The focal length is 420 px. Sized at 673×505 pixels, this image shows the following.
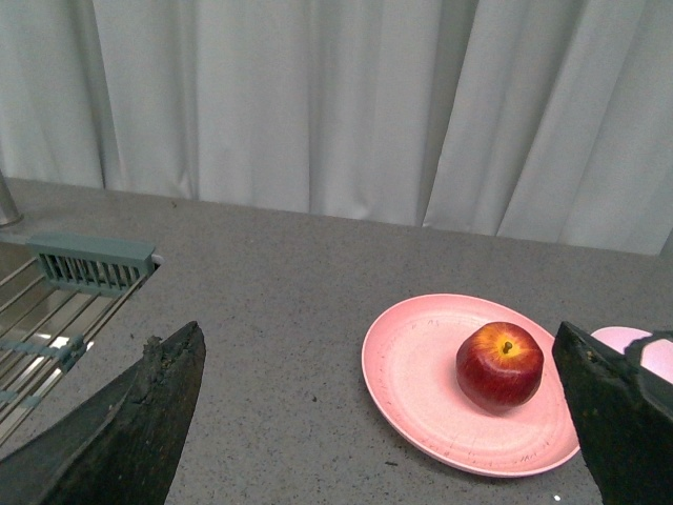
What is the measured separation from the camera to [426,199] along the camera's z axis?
70.7 cm

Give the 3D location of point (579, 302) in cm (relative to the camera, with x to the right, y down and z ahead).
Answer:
(33.9, 6.1, 57.8)

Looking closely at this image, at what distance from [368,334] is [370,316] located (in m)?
0.072

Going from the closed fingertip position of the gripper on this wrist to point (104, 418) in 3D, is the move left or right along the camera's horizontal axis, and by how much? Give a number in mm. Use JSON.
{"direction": "left", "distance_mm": 48}

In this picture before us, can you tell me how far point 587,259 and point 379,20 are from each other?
0.489 metres

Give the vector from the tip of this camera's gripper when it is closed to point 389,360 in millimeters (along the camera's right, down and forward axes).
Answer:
(49, 93, 359)

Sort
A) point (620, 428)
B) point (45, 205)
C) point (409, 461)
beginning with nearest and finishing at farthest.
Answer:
point (620, 428) < point (409, 461) < point (45, 205)

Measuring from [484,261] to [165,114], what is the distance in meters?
0.568

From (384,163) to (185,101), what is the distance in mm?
343

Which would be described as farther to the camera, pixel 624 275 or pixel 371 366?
pixel 624 275

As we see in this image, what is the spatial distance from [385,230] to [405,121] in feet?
0.591

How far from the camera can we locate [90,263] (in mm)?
635

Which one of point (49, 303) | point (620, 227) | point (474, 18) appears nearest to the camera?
point (474, 18)

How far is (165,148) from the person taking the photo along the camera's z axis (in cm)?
72.5

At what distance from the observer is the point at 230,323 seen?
506mm

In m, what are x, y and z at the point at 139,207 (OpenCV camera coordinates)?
(-0.348, -0.090, 0.740)

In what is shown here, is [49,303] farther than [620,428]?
Yes

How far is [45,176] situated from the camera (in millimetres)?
801

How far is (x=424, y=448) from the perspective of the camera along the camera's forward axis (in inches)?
13.74

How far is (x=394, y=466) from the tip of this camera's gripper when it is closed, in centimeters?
31.3

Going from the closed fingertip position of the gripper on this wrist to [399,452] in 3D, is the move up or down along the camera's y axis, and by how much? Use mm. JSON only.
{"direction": "down", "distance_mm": 157}

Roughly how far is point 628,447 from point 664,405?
0.012m

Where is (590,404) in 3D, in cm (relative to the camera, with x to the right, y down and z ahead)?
(5.2, 3.0, 8.5)

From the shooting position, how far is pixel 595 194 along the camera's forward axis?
66.1cm

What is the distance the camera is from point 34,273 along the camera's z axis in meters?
0.663

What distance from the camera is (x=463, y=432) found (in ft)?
1.288
